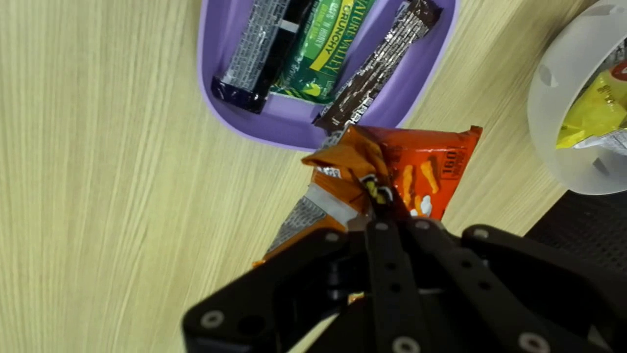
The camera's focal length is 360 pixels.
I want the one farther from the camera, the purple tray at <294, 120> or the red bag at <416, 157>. The purple tray, I'd say.
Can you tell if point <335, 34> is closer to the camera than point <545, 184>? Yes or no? Yes.
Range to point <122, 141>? The camera is 311 millimeters from point <122, 141>.
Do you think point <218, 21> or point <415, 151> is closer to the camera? Looks like point <415, 151>.
